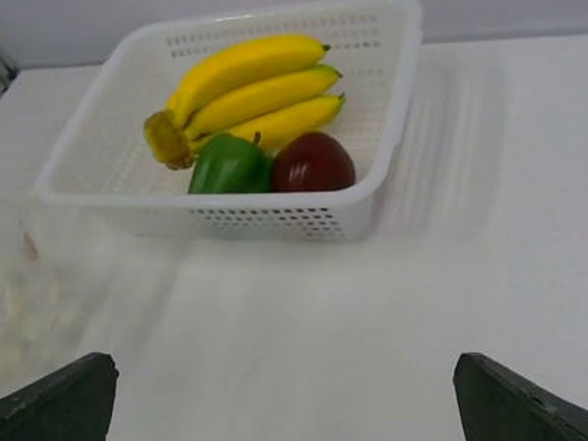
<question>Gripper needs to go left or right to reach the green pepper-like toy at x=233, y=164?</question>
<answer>Hmm, left.</answer>
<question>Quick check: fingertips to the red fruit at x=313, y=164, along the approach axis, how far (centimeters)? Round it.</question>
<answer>About 32 centimeters, forward only.</answer>
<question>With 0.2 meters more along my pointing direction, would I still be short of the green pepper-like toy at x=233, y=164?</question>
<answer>Yes.</answer>
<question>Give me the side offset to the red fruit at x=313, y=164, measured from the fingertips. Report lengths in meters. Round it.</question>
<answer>For the red fruit at x=313, y=164: 0.02 meters right.</answer>
